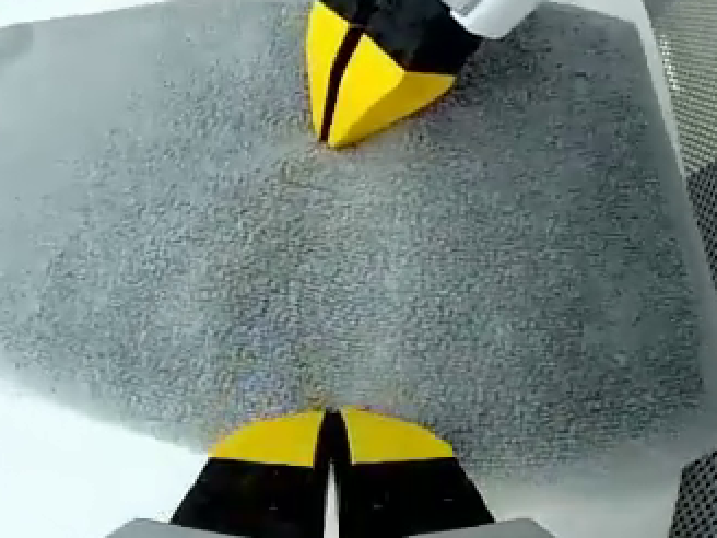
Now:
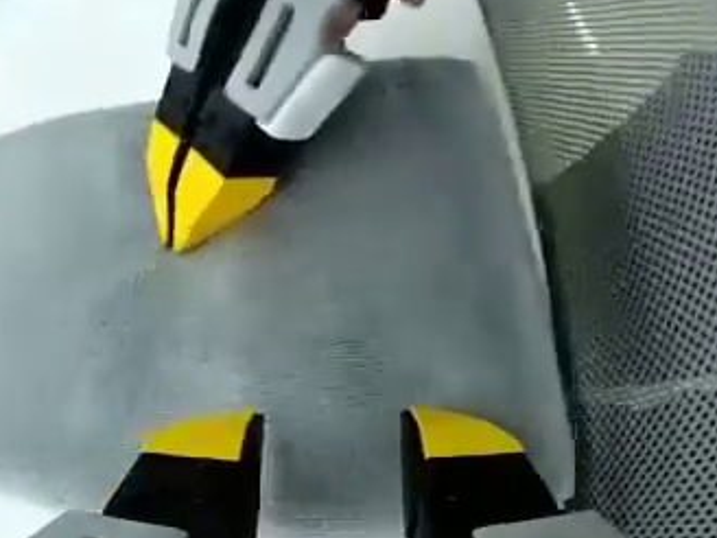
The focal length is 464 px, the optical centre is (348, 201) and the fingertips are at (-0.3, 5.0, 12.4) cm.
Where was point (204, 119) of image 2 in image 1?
[383, 4]
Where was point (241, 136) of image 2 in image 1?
[431, 26]
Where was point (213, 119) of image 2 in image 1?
[397, 3]
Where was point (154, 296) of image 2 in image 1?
[297, 191]
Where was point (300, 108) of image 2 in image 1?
[503, 3]
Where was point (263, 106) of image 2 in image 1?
out of view
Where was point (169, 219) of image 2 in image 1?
[327, 109]
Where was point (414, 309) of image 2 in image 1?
[587, 257]
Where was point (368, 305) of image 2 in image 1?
[541, 241]
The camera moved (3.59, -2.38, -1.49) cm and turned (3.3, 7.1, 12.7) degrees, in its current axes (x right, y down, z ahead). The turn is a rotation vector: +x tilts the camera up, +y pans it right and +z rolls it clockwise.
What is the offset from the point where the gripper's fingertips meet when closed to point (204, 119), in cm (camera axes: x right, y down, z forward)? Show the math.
Match in image 1: (383, 4)
Lens distortion: too large to triangulate
Depth ≈ 14.7 cm
Right of the camera ≈ -4.8 cm
Down from the camera ≈ -2.7 cm
Offset = (right, down, depth) - fingertips = (-4.8, -2.7, 14.7) - (-0.3, 5.0, 12.4) = (-4.5, -7.7, 2.3) cm
If I closed now, would that point be between the fingertips? no
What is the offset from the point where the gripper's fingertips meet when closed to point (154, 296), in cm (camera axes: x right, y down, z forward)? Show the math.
Match in image 1: (297, 191)
Lens distortion: too large to triangulate
Depth ≈ 16.7 cm
Right of the camera ≈ -7.6 cm
Down from the camera ≈ 3.7 cm
Offset = (right, down, depth) - fingertips = (-7.6, 3.7, 16.7) - (-0.3, 5.0, 12.4) = (-7.3, -1.3, 4.3) cm
If I closed now, would that point be between the fingertips? no
